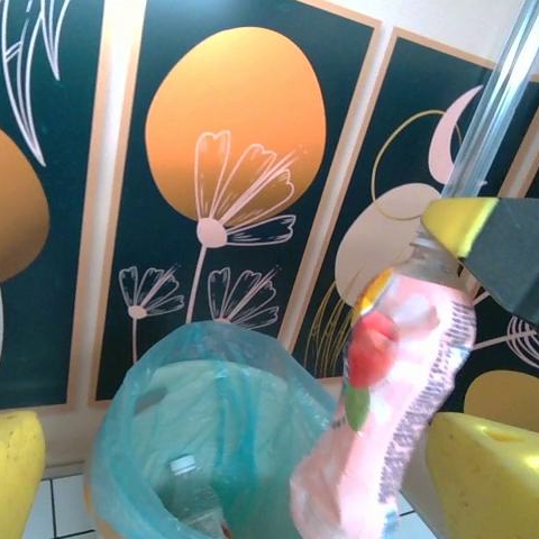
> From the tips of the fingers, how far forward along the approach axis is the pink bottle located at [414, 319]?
The pink bottle located at [414, 319] is 0.133 m ahead.
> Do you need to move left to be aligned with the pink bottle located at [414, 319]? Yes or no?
no
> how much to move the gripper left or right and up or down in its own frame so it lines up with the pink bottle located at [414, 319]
The sideways and vertical offset from the gripper's axis to the pink bottle located at [414, 319] is 0.097 m right and 0.056 m down.
